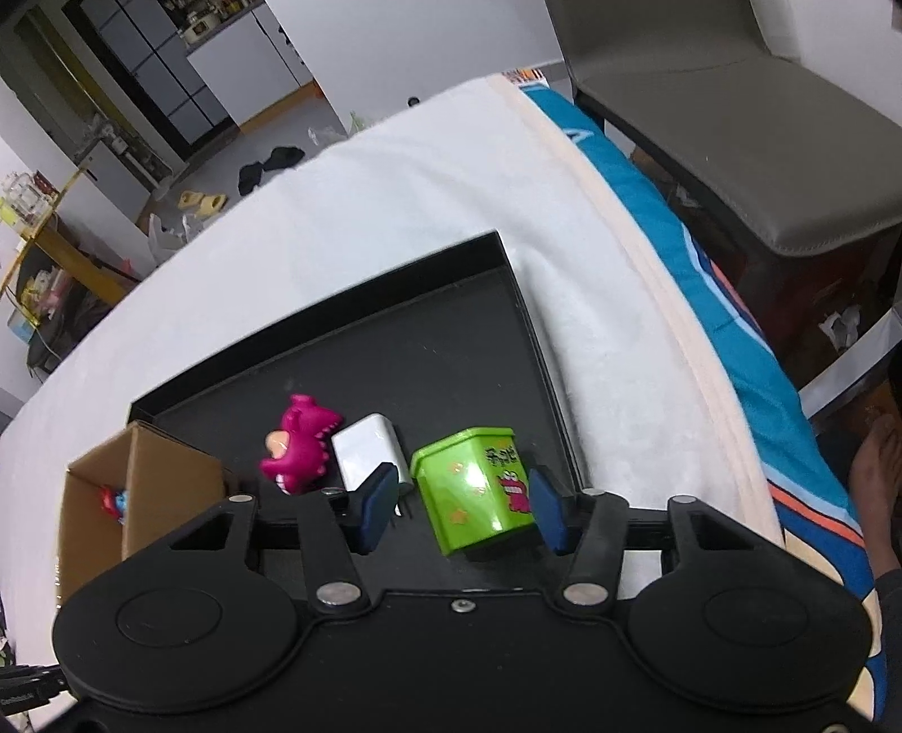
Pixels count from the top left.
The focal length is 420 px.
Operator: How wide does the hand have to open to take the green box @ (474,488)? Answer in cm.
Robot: 4.8
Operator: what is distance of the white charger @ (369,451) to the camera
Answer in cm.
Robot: 23.0
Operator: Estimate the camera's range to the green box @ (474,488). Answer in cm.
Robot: 17.4
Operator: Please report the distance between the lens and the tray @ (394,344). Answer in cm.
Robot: 27.9
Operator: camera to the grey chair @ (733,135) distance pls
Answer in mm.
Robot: 311
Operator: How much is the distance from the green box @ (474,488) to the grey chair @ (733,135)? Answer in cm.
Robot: 41.6
